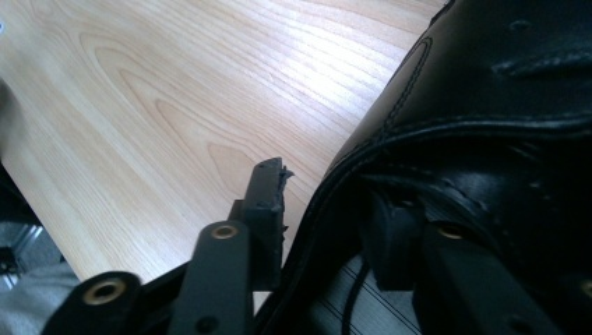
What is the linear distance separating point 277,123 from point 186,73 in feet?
0.270

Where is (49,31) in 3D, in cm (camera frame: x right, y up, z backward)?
(-22.3, 12.3, -27.3)

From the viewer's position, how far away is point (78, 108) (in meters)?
0.240

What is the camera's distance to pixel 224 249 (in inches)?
2.60

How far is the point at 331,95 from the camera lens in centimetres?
17.3

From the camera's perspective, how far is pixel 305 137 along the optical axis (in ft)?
0.566

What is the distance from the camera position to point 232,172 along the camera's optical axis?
18.3 centimetres

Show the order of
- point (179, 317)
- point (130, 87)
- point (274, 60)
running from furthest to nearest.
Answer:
point (130, 87)
point (274, 60)
point (179, 317)

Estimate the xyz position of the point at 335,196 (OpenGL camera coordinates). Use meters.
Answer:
(0.010, -0.007, -0.077)

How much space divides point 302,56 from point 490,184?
139mm

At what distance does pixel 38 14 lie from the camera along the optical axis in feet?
0.933

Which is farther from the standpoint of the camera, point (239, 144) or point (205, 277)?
point (239, 144)

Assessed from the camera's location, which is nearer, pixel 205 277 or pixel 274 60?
pixel 205 277

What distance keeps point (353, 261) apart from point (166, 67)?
184mm

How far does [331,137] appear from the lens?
168 millimetres

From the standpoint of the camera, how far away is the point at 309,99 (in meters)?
0.177

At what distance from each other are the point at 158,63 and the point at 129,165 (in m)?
0.077
